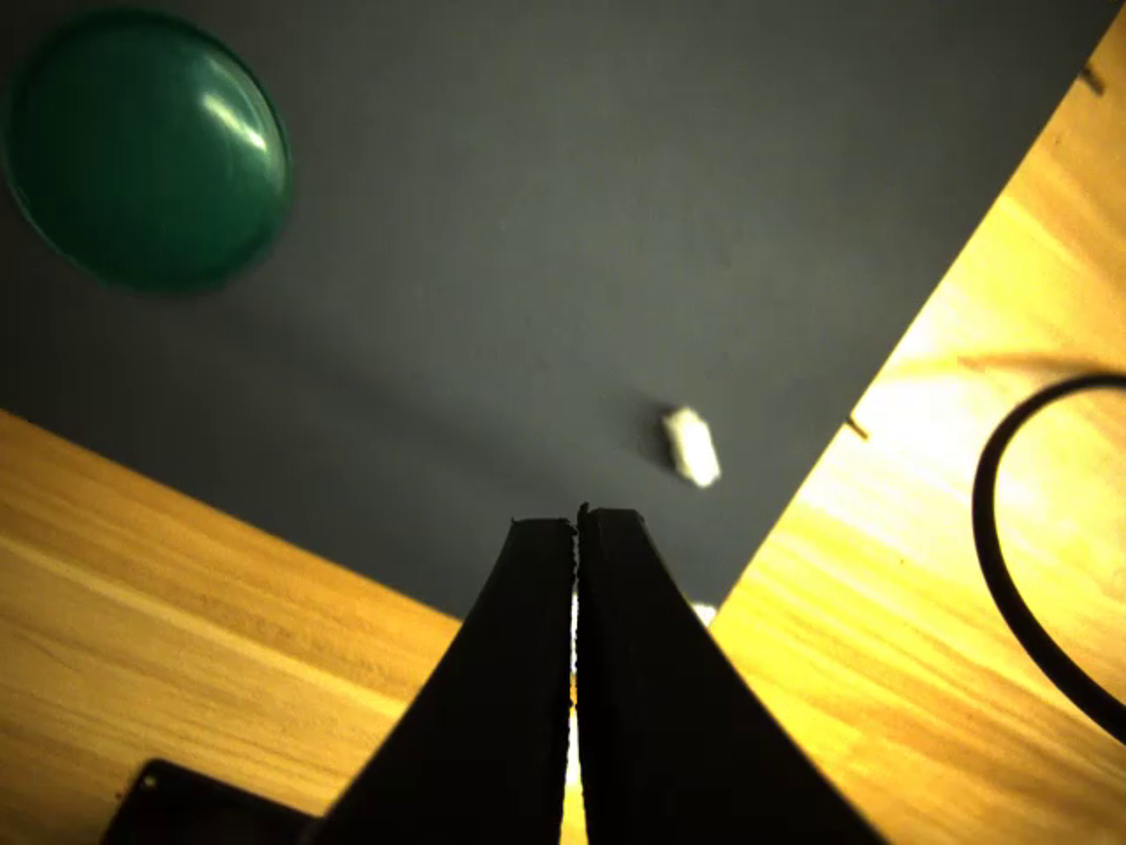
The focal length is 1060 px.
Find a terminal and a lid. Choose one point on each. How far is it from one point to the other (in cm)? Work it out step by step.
Terminal: at (690, 446), depth ≈ 34.6 cm
Lid: at (146, 148), depth ≈ 30.1 cm
Difference across the image ≈ 17.9 cm
Depth difference = 34.6 - 30.1 = 4.5 cm
Straight-line distance = √(difference across the image² + depth difference²) = √(17.9² + 4.5²) = 18.5 cm
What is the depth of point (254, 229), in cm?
30.9
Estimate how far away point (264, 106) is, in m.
0.306
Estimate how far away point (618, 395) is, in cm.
34.6
